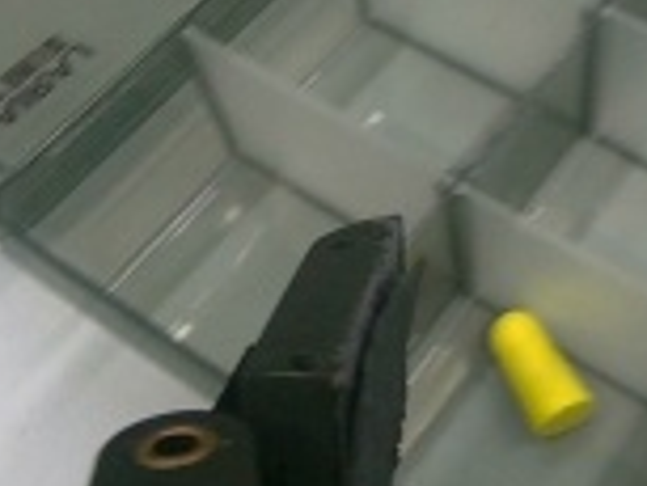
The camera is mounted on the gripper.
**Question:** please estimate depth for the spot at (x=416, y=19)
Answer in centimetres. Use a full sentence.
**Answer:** From the viewpoint of this photo, the spot at (x=416, y=19) is 21.6 centimeters away.

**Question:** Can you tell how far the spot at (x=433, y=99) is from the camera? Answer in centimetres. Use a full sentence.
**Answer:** From where the picture was taken, the spot at (x=433, y=99) is about 21.6 centimeters away.

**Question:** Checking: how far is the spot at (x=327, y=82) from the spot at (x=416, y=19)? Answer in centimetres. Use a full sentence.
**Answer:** The segment joining the spot at (x=327, y=82) and the spot at (x=416, y=19) has a length of 2.6 centimeters.

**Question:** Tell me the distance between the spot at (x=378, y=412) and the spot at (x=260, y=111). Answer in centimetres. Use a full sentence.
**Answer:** Measured in 3D, the distance from the spot at (x=378, y=412) to the spot at (x=260, y=111) is 11.3 centimeters.

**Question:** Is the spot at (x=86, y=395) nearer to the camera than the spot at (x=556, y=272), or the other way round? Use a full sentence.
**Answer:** Of the spot at (x=556, y=272) and the spot at (x=86, y=395), the lower depth value goes to the spot at (x=556, y=272).

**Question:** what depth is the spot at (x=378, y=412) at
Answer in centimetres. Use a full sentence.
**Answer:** The depth of the spot at (x=378, y=412) is 8.5 centimeters.

